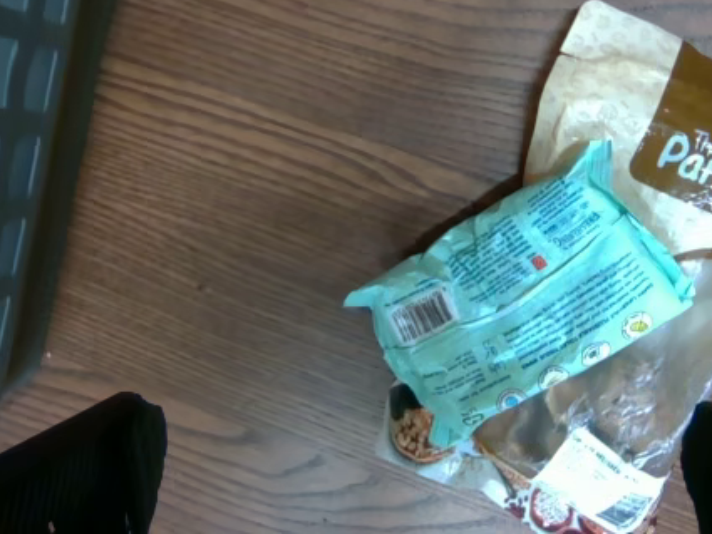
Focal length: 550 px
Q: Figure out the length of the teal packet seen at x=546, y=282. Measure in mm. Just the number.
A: 115
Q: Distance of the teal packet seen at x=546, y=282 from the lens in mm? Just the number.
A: 214
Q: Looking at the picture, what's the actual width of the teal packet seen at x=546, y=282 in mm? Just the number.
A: 74
